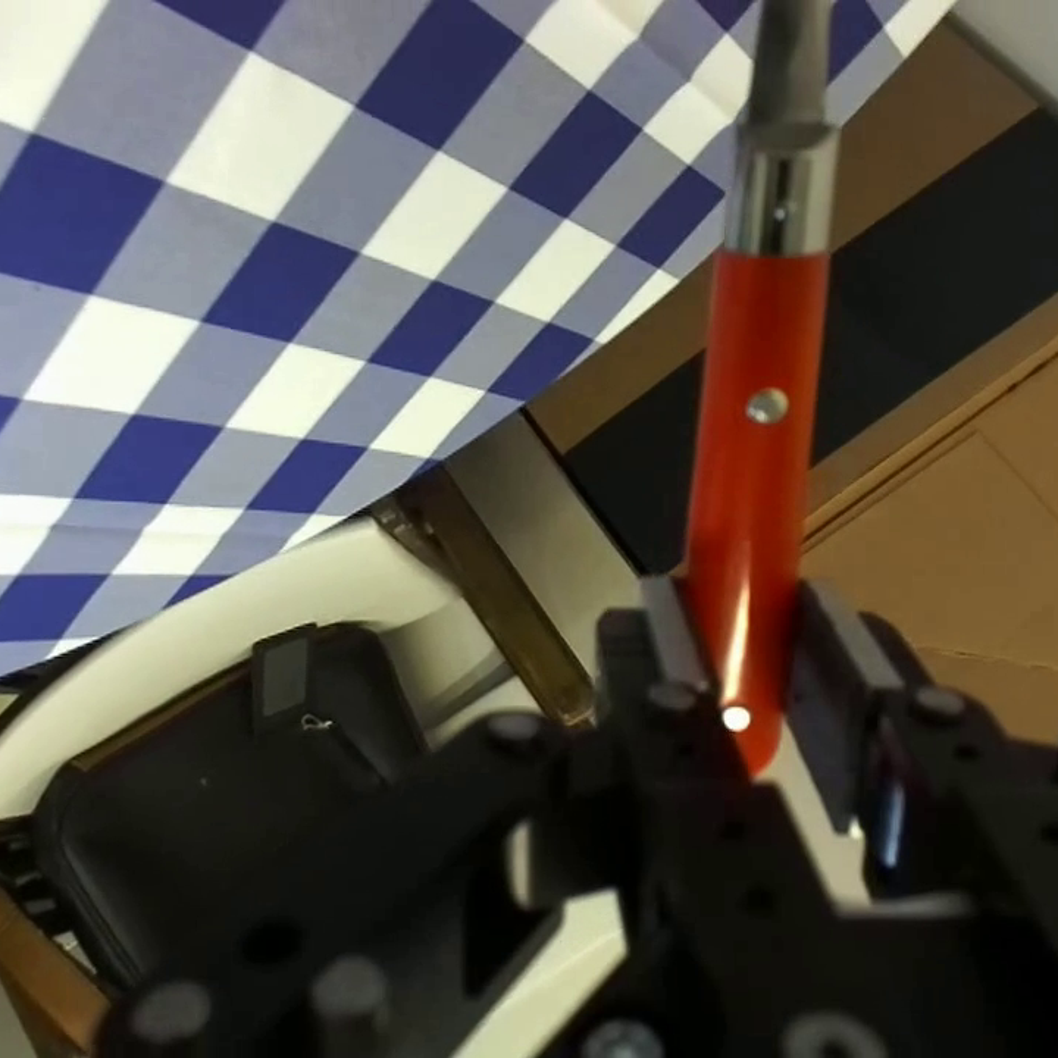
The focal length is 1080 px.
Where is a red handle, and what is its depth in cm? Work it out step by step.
Location: (767, 288)
Endpoints: (691, 503), (802, 514)
Span in the image = sqrt((802 - 691)**2 + (514 - 503)**2) = 112 px
True span ~ 1.6 cm
Depth = focal length * true span / span in the image = 1080 * 1.6 / 112 = 15.4 cm
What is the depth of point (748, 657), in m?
0.16
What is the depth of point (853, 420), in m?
0.93
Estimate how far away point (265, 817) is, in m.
1.03
